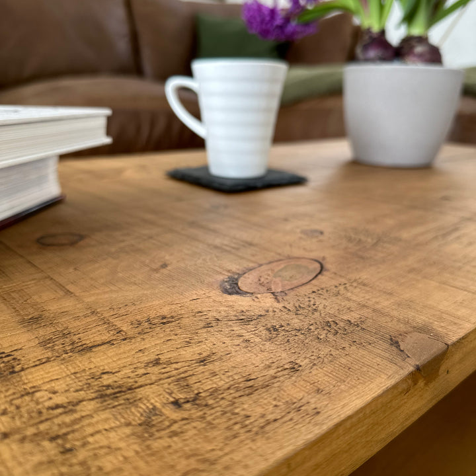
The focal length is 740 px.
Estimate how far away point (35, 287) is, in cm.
45.9
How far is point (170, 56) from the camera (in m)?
1.971
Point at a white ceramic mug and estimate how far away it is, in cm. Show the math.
Position in the image: (233, 111)
Opposite edges: (223, 59), (244, 177)
Size in pixels = sqrt((244 - 223)^2 + (177 - 59)^2) = 120 px
True size ≈ 10.9 cm
Depth = focal length * true size / size in pixels = 740 * 10.9 / 120 = 67.2 cm
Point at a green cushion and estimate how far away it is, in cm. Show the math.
Position in the image: (233, 40)
Opposite edges: (197, 32), (285, 53)
Size in pixels = sqrt((285 - 197)^2 + (53 - 32)^2) = 90 px
True size ≈ 23.8 cm
Depth = focal length * true size / size in pixels = 740 * 23.8 / 90 = 195.7 cm
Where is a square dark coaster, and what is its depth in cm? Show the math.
Position in the image: (235, 182)
Opposite edges: (167, 174), (305, 181)
Size in pixels = sqrt((305 - 167)^2 + (181 - 174)^2) = 138 px
True size ≈ 12.7 cm
Depth = focal length * true size / size in pixels = 740 * 12.7 / 138 = 68.1 cm
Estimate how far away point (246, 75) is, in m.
0.654
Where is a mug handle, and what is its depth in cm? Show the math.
Position in the image: (178, 104)
Opposite edges: (172, 76), (202, 138)
Size in pixels = sqrt((202 - 172)^2 + (138 - 76)^2) = 69 px
True size ≈ 6.7 cm
Depth = focal length * true size / size in pixels = 740 * 6.7 / 69 = 71.9 cm
